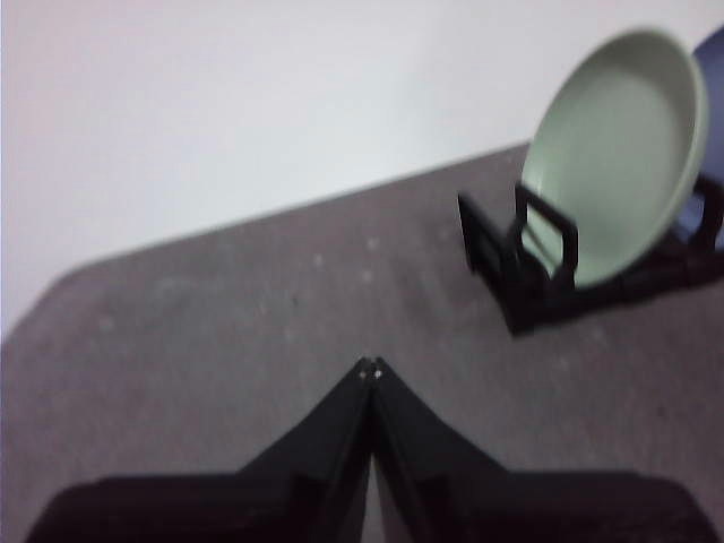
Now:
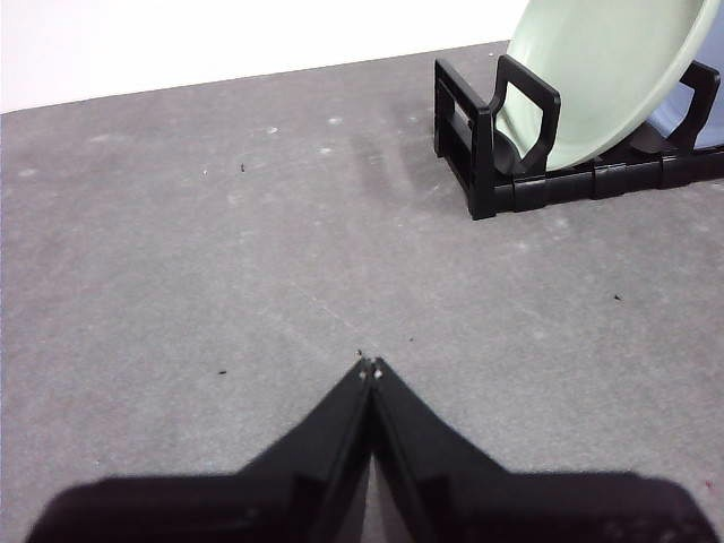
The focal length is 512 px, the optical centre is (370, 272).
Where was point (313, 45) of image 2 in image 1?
[347, 173]
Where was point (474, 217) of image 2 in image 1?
[513, 333]
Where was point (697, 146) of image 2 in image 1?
[718, 245]
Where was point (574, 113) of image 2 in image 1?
[593, 228]
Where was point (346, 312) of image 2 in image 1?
hidden
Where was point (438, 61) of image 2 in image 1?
[459, 195]
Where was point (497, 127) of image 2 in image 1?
[523, 244]
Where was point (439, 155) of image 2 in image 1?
[472, 271]
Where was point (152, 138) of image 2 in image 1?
[212, 278]
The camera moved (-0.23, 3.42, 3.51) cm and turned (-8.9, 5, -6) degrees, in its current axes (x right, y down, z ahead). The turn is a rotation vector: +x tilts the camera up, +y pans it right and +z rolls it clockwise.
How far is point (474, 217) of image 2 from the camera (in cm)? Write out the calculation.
Same point in image 1: (513, 333)
Lens distortion: small
With the camera's turn undone = (513, 333) rotated by (8.9, -5, 6) degrees = (462, 265)
Parallax in y = 265 - 217 = 48 px
Pixels from centre = 265 - 272 = -7 px
Depth = (focal length * move down - pixels from centre * move ahead) / parallax = (512 * 3.42 - (-7) * 3.51) / 48 = (1751.04 - (-24.57)) / 48 = 1775.61 / 48 = 37.0 cm
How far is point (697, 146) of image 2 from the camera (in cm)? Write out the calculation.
Same point in image 1: (718, 245)
Lens distortion: small
With the camera's turn undone = (718, 245) rotated by (8.9, -5, 6) degrees = (666, 201)
Parallax in y = 201 - 146 = 55 px
Pixels from centre = 201 - 272 = -71 px
Depth = (focal length * move down - pixels from centre * move ahead) / parallax = (512 * 3.42 - (-71) * 3.51) / 55 = (1751.04 - (-249.21)) / 55 = 2000.25 / 55 = 36.4 cm
